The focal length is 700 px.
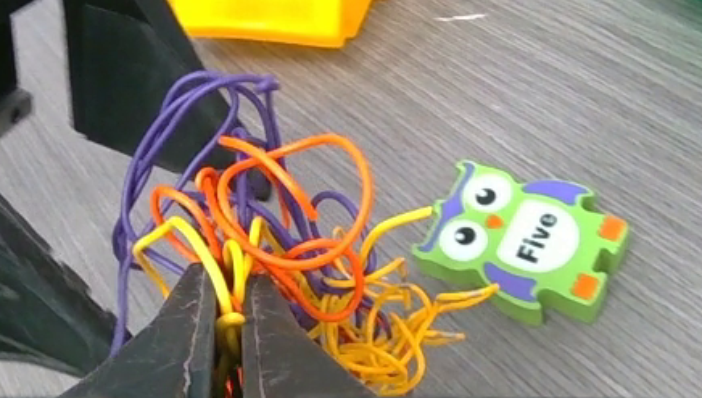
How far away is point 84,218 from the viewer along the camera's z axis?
0.368m

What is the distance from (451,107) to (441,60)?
0.030 m

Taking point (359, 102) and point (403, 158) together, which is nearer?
point (403, 158)

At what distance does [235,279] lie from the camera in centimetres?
12.8

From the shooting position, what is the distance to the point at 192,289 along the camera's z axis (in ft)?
0.404

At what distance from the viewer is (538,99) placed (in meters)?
0.329

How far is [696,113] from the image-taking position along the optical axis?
0.305 meters

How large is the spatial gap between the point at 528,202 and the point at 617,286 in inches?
1.74

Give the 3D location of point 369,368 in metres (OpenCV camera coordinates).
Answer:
(0.004, 0.038, 0.160)

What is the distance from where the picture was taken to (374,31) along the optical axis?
37.9cm

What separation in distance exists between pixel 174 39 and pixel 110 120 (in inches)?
1.58

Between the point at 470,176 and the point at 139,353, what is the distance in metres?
0.220

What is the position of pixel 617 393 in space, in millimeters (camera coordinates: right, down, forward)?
(91, 68, 258)

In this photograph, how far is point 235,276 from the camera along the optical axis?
0.420 ft

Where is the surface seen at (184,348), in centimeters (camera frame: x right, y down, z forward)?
(-2.3, 2.1, 9.5)

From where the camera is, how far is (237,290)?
0.408ft

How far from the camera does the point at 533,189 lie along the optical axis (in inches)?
11.25

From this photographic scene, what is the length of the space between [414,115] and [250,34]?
0.319 ft

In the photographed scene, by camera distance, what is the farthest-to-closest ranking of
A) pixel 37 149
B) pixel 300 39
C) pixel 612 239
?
1. pixel 37 149
2. pixel 300 39
3. pixel 612 239

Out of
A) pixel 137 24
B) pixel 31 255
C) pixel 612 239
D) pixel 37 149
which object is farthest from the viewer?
pixel 37 149

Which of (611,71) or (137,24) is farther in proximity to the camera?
(611,71)

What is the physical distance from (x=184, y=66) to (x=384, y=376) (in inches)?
4.21

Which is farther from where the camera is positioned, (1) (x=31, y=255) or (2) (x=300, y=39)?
(2) (x=300, y=39)
